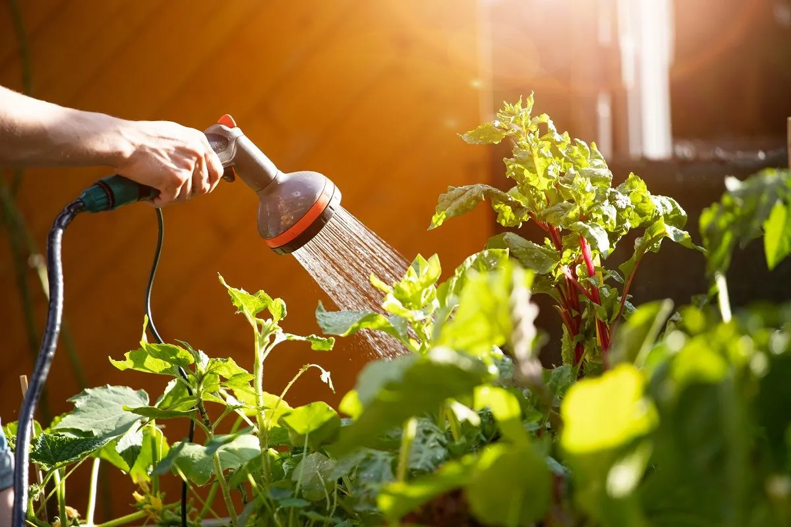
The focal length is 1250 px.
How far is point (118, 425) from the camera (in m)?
1.184
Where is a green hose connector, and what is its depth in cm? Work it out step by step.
Location: (115, 194)
Endpoints: (80, 198), (155, 189)
Span in the image = sqrt((155 - 80)^2 + (198 - 189)^2) = 76 px
True span ≈ 7.5 cm
Depth = focal length * true span / span in the image = 1250 * 7.5 / 76 = 123.4 cm
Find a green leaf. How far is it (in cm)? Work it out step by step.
Location: (407, 392)
Endpoints: (333, 446), (472, 357)
Span in the image = sqrt((472 - 333)^2 + (446 - 357)^2) = 165 px
True span ≈ 10.5 cm
Depth = focal length * true span / span in the image = 1250 * 10.5 / 165 = 79.5 cm
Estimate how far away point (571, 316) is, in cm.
120.9
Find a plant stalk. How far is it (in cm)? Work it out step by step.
Location: (260, 407)
Endpoints: (256, 331), (267, 484)
Span in the image = sqrt((267 - 256)^2 + (484 - 331)^2) = 153 px
True span ≈ 13.9 cm
Depth = focal length * true span / span in the image = 1250 * 13.9 / 153 = 113.6 cm
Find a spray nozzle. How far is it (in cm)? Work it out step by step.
Location: (250, 165)
Endpoints: (84, 190), (339, 200)
Span in the image = sqrt((339 - 84)^2 + (200 - 190)^2) = 255 px
True span ≈ 28.0 cm
Depth = focal length * true span / span in the image = 1250 * 28.0 / 255 = 137.3 cm
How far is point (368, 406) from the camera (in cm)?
78.5
